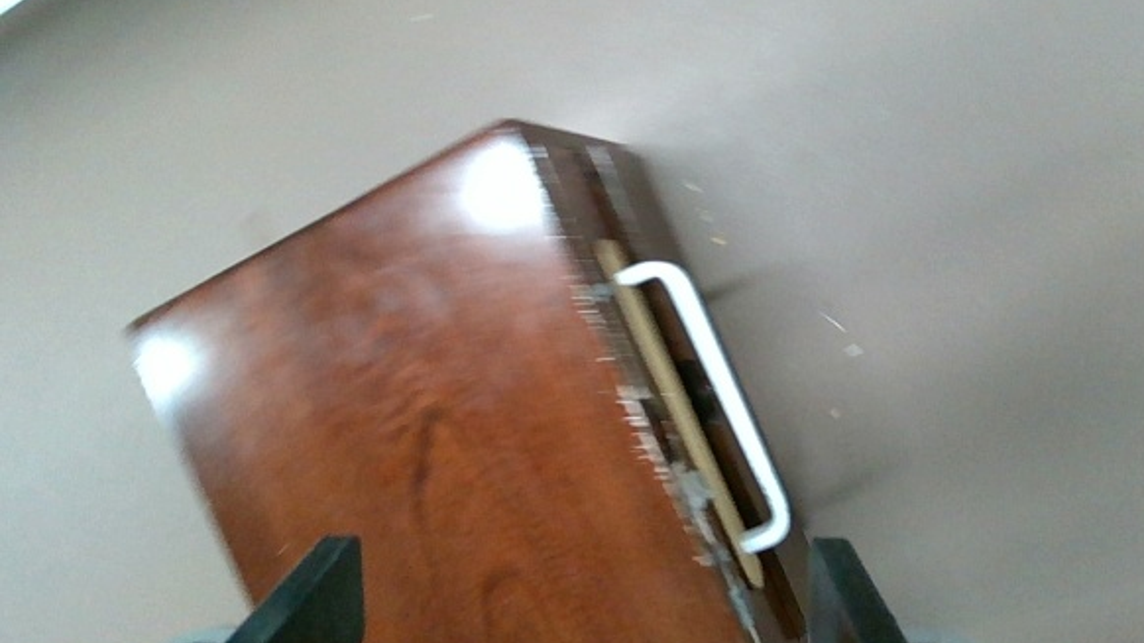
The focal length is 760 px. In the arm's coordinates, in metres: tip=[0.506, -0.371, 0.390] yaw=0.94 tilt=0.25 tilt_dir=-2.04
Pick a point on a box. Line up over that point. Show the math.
Box: pixel (435, 459)
Spot straight below the gripper: (755, 284)
Gap right in the picture ≈ -0.142 m
Gap up in the picture ≈ -0.060 m
Picture right, in the arm's axes = (cos(yaw), sin(yaw)) = (cos(0.94), sin(0.94)) = (0.590, 0.808)
Picture up, in the arm's axes = (-sin(yaw), cos(yaw)) = (-0.808, 0.590)
Move = gap right × picture right + gap up × picture up = -0.142 × (0.590, 0.808) + (-0.060) × (-0.808, 0.590) = (-0.035, -0.150) m
Goal = tip + move = (0.506, -0.371) + (-0.035, -0.150) = (0.471, -0.521) m
Distance to move = √((-0.035)² + (-0.150)²) = 0.154 m
Lined up before moving (within 0.02 m)? 0.154 ≥ 0.02, so no
